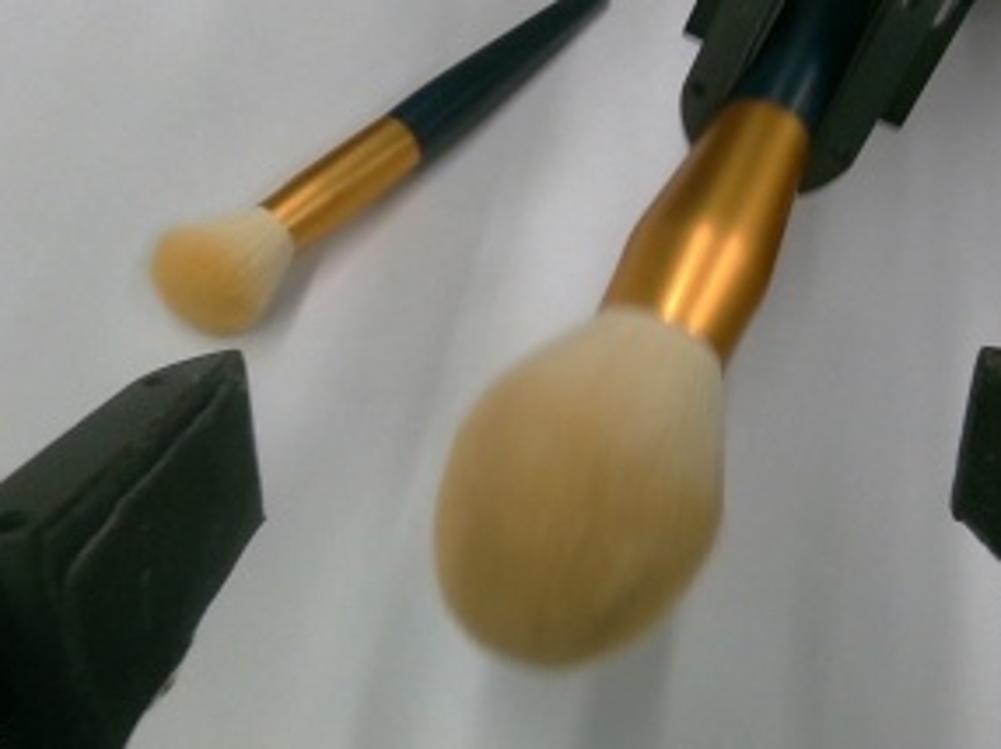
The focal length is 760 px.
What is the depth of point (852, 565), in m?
0.202
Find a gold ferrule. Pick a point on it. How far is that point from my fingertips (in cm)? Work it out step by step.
Where the fingertips would meet: pixel (594, 379), depth: about 11.4 cm
Gold ferrule: pixel (694, 267), depth: about 11.8 cm
Forward = object depth - fingertip depth = 11.8 - 11.4 = 0.4 cm
Right of the fingertips: about 1.6 cm
Down from the fingertips: about -1.7 cm
Distance = sqrt(forward^2 + right^2 + down^2) = sqrt(0.4^2 + 1.6^2 + (-1.7)^2) = 2.4 cm
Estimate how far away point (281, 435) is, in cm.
19.3
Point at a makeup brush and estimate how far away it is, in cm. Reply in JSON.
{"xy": [222, 257], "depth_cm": 18.4}
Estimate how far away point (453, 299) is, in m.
0.215
